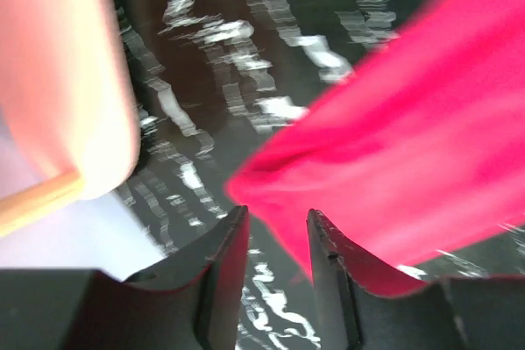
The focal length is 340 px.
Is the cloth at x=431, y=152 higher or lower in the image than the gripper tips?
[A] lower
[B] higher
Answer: B
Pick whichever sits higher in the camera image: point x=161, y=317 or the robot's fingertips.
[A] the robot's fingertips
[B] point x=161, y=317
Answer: A
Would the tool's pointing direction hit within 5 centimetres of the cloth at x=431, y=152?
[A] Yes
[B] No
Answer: B
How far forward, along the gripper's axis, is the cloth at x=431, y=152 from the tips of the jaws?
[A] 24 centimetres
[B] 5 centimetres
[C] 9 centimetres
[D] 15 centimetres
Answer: C
